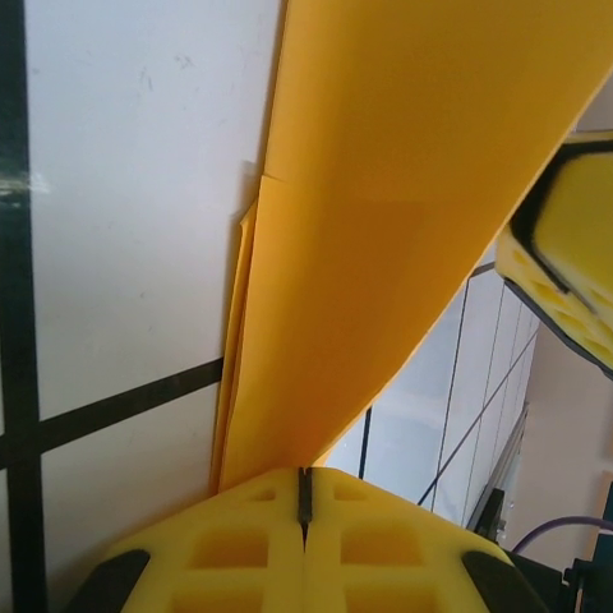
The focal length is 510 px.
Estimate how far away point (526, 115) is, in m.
0.070
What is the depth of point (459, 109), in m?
0.073
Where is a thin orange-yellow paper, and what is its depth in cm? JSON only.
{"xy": [423, 111], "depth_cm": 7.5}
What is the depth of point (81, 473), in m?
0.062
